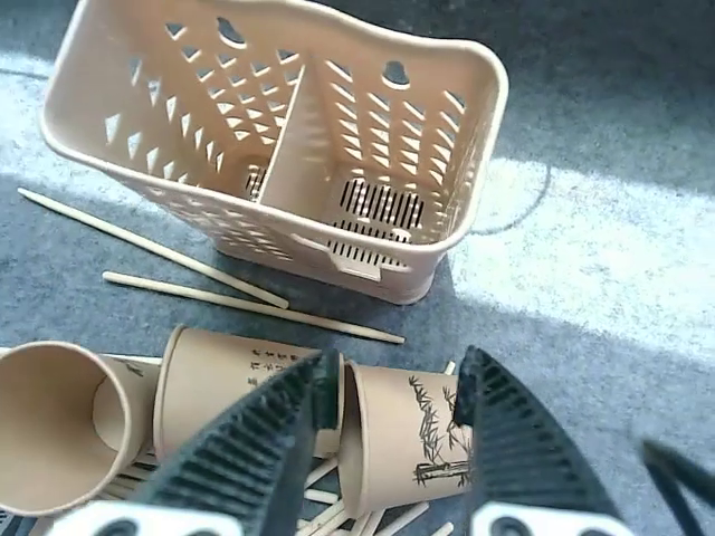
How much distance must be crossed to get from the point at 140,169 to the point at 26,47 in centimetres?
21.9

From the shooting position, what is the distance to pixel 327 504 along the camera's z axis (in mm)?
290

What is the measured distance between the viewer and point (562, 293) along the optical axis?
0.309 m

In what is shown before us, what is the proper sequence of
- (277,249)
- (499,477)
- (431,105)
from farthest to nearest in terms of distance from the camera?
(277,249)
(431,105)
(499,477)

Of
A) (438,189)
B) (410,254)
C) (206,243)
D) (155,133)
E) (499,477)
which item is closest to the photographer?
(499,477)

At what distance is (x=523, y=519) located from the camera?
7.4 centimetres

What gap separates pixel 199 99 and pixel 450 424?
198 millimetres

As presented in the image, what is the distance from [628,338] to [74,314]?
1.115 feet

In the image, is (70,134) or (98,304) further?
(98,304)

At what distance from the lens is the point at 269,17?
180 mm

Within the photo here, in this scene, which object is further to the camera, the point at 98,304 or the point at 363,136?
the point at 98,304

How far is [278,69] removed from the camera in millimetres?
213

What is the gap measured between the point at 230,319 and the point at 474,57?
0.214 metres

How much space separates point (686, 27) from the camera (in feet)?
1.114

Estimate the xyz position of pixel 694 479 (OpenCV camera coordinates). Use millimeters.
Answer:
(186, 121, 289)

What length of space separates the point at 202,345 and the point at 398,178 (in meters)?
0.147

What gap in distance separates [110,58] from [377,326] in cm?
19.4

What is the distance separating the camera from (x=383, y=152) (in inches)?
10.60

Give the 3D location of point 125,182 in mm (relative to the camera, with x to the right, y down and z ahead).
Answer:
(-88, -31, 182)

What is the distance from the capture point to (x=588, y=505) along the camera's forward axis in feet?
0.260

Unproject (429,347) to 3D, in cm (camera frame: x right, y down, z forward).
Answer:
(3.6, 4.8, 30.6)

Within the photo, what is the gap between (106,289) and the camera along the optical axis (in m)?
0.317

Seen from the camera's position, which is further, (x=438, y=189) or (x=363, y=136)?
(x=438, y=189)
